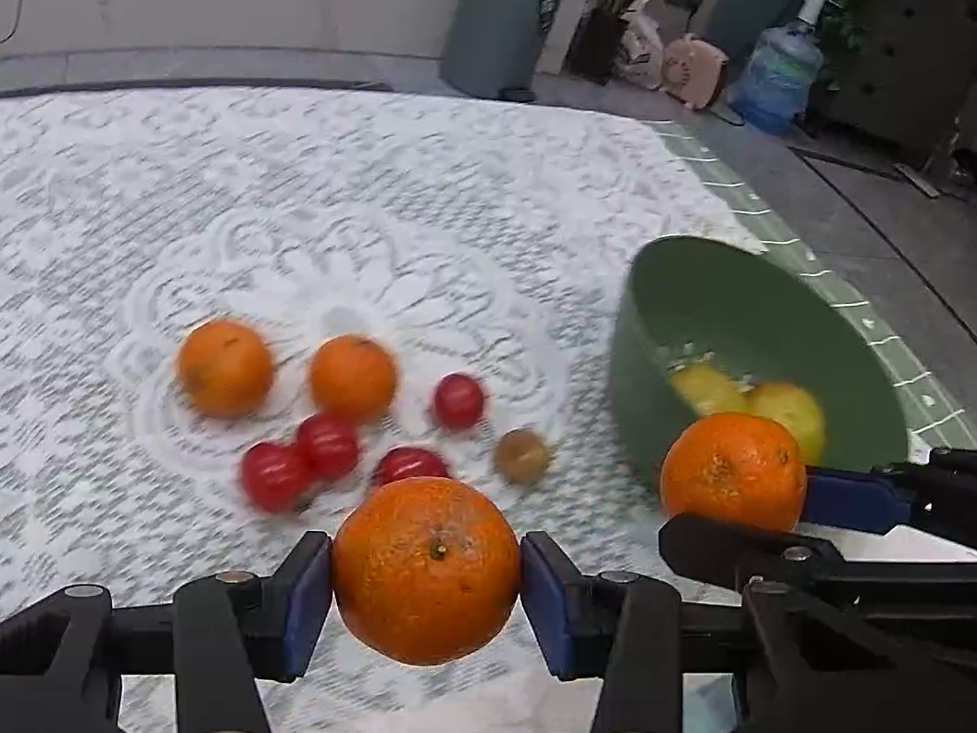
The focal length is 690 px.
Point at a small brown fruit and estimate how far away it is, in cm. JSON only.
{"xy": [524, 458], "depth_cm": 33.2}
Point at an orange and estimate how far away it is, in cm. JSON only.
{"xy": [427, 575], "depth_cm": 13.4}
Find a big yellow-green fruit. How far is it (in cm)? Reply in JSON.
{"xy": [699, 373], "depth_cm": 34.5}
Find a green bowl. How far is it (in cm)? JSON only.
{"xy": [699, 298], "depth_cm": 42.7}
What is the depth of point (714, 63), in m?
2.031
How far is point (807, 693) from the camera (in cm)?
6.4
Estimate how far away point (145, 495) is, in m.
0.286
